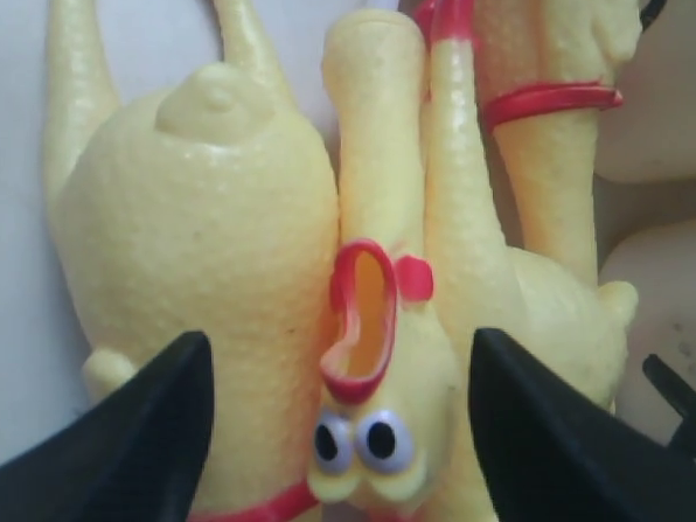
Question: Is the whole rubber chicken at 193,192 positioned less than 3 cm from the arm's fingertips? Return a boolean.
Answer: false

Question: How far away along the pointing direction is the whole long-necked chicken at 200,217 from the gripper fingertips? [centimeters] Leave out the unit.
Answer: 2.3

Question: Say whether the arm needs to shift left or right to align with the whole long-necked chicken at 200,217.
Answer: left

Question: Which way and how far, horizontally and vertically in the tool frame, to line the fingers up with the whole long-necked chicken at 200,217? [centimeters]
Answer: left by 3.2, up by 2.6

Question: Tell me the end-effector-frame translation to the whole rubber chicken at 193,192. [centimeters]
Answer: left by 3.3, up by 3.1, forward by 2.5

